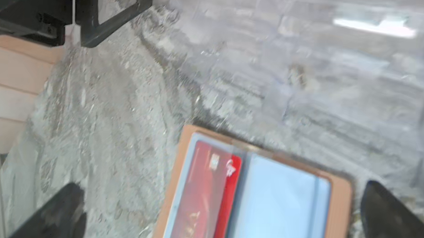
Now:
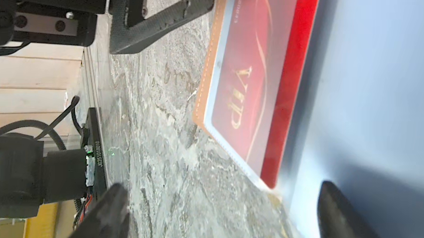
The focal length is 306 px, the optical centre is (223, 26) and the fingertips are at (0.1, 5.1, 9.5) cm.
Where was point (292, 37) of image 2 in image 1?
[223, 199]
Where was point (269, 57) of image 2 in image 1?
[210, 208]
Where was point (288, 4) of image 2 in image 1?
[222, 178]
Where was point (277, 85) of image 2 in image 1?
[214, 227]
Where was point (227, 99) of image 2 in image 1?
[180, 233]
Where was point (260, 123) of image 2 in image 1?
out of view
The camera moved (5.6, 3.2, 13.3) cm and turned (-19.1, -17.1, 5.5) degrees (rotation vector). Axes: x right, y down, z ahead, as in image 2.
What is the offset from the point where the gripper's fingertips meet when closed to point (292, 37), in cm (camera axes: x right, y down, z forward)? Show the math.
Same point in image 1: (223, 199)
Lens distortion: small, but non-square pixels can throw off triangulation
Depth ≈ 12.1 cm
Right of the camera = (x - centre x) · depth / focal length = (292 - 223) · 12.1 / 306 = 2.7 cm
Down from the camera = (y - centre y) · depth / focal length = (37 - 26) · 12.1 / 306 = 0.4 cm
Offset = (right, down, depth) - fingertips = (2.7, 0.4, 12.1) - (0.1, 5.1, 9.5) = (2.6, -4.7, 2.6) cm
Between the fingers? no
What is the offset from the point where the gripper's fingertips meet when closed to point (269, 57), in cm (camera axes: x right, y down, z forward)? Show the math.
Same point in image 1: (210, 208)
Lens distortion: small
Without the rotation = (210, 208) rotated by (19.1, 17.1, -5.5) degrees = (311, 89)
Parallax in x = 311 - 269 = 42 px
Pixels from centre = 311 - 223 = 88 px
Depth = (focal length · move right - pixels from centre · move ahead) / parallax = (306 · 5.6 - 88 · 13.3) / 42 = (1713.6 - 1170.4) / 42 = 543.2 / 42 = 12.9 cm
Right of the camera = (x - centre x) · depth / focal length = (269 - 223) · 12.9 / 306 = 1.9 cm
Down from the camera = (y - centre y) · depth / focal length = (57 - 26) · 12.9 / 306 = 1.3 cm
Offset = (right, down, depth) - fingertips = (1.9, 1.3, 12.9) - (0.1, 5.1, 9.5) = (1.8, -3.8, 3.4) cm
Between the fingers? no
